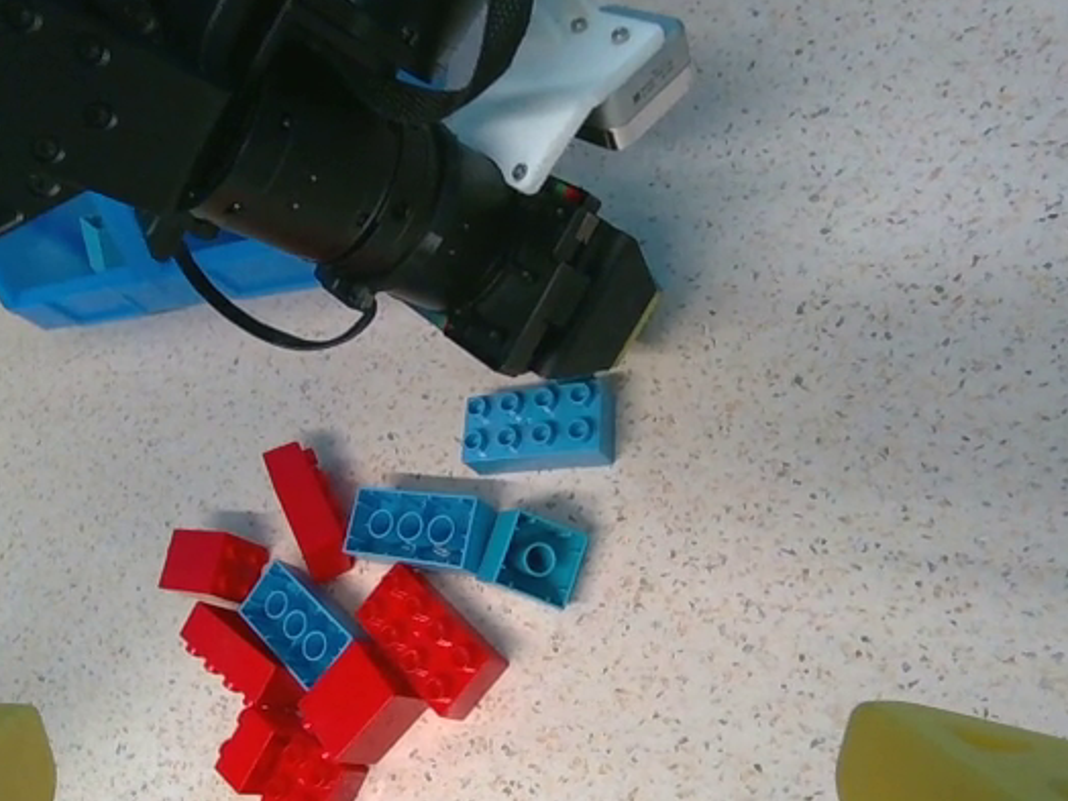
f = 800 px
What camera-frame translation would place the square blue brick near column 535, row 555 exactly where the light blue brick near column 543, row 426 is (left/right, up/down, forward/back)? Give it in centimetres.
right by 0.5, then up by 5.2, then forward by 1.1
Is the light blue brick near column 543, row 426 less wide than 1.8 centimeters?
no
